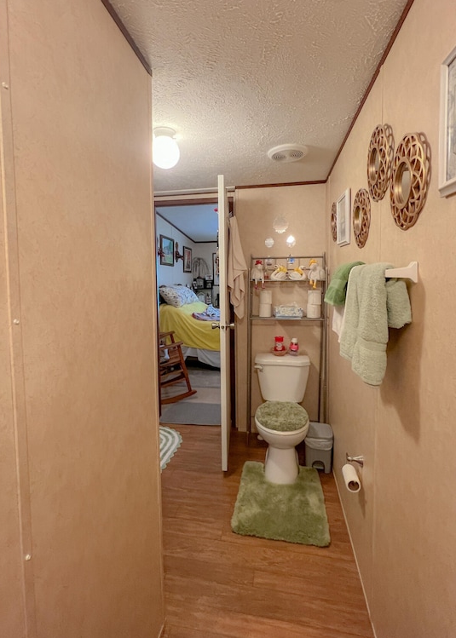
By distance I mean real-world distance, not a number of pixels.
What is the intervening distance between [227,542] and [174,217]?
14.0 feet

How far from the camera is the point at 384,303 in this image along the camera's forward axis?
901mm

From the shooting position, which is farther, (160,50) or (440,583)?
(160,50)

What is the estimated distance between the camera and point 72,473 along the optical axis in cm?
71

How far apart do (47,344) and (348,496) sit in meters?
1.75

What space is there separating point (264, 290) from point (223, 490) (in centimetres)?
149

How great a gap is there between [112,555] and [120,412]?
0.40m

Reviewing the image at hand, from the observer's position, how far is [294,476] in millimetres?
2042

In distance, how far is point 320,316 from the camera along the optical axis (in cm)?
237

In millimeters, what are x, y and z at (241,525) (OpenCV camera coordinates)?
(75, 1138, 1723)

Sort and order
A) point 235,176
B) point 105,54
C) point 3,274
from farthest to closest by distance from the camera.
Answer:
point 235,176 → point 105,54 → point 3,274

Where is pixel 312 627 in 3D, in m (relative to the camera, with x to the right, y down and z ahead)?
(0.34, 1.22, 1.28)

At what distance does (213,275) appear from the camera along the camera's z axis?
6696 millimetres

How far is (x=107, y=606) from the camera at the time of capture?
0.88 metres

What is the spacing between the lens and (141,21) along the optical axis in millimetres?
816

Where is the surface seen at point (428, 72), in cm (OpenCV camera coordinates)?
(53, -65, 71)

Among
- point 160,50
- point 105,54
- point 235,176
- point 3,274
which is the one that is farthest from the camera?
point 235,176

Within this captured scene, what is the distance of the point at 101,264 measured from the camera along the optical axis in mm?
784

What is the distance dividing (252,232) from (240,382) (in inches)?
53.3

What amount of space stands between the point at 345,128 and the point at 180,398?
2.98 meters

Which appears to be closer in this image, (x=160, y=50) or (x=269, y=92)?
(x=160, y=50)

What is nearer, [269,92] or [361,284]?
[361,284]

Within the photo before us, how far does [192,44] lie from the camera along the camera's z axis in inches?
35.8
